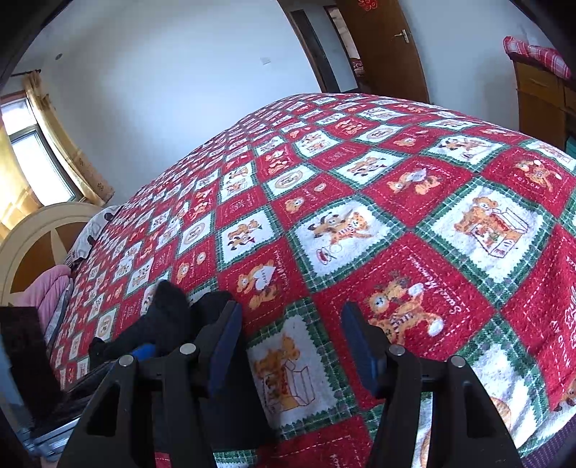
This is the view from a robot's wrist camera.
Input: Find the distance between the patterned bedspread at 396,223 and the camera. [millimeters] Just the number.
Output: 175
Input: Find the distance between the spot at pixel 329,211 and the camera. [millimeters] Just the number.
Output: 236
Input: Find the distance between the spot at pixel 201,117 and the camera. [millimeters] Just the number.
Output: 1878
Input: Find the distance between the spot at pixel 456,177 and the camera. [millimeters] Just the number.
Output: 160
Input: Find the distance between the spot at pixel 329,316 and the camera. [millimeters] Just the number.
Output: 154
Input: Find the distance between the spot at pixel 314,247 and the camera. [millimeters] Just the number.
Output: 206
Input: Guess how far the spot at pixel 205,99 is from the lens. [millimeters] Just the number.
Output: 1777
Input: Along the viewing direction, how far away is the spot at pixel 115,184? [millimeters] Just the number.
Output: 1916
